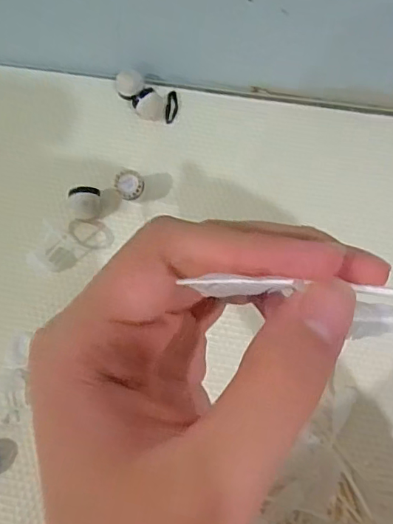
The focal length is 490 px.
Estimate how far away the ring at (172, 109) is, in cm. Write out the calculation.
Edge pixels: (174, 90), (170, 124)
True size ≈ 3.3 cm
Size in pixels = √((174 - 170)² + (124 - 90)²) = 34 px
Depth = focal length × true size / size in pixels = 490 × 3.3 / 34 = 47.6 cm
